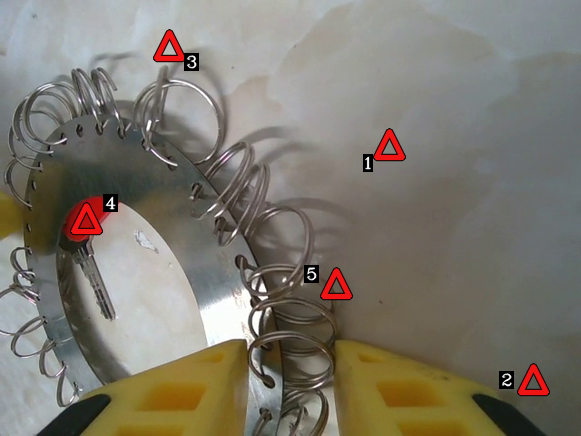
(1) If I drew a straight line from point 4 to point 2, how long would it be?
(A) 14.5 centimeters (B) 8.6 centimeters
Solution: A
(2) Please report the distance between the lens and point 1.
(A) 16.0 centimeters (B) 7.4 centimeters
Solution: B
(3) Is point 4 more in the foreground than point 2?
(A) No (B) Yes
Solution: A
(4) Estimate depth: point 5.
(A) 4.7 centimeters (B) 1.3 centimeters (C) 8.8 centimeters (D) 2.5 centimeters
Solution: C
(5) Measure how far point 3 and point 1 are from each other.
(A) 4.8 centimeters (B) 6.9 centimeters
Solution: B
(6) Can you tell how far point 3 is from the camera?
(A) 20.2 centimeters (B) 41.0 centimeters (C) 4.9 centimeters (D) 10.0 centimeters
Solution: D
